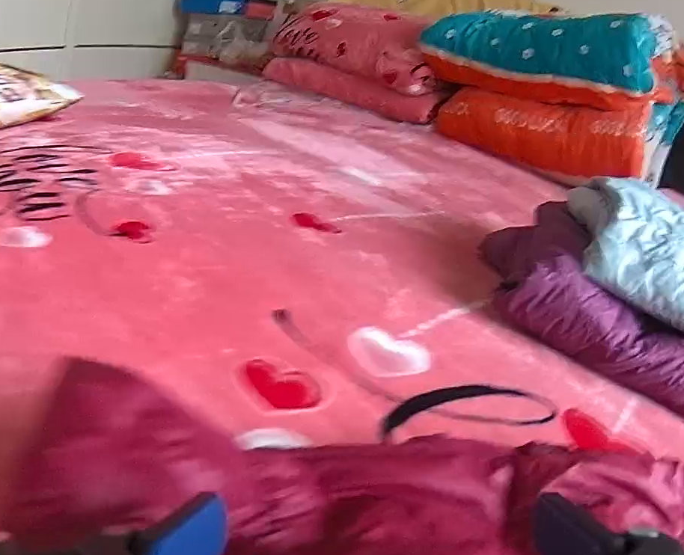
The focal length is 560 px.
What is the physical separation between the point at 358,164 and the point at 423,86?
702mm

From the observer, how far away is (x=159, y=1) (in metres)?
2.298

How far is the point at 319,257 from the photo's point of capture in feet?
1.610

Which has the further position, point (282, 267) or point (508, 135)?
point (508, 135)

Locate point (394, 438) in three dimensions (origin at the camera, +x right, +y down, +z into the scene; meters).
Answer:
(0.029, 0.090, 0.302)

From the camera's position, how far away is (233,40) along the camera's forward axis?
7.078 feet

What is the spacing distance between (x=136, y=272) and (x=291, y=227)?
0.612ft

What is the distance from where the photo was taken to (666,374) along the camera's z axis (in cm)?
41.0

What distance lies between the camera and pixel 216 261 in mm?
439

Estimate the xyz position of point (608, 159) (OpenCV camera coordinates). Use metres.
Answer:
(0.596, -0.288, 1.155)

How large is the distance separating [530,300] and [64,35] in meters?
2.310

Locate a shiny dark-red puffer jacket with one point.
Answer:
(385,519)

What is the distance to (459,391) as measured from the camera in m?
0.361

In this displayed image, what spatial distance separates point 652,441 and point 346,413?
0.246 m

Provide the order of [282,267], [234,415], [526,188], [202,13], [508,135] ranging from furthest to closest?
[202,13] > [508,135] > [526,188] > [282,267] > [234,415]

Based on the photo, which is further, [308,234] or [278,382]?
[308,234]

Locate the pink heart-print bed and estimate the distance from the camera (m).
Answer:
[160,265], 0.413 m

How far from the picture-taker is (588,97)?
3.742 feet

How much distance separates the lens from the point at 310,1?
7.282 feet
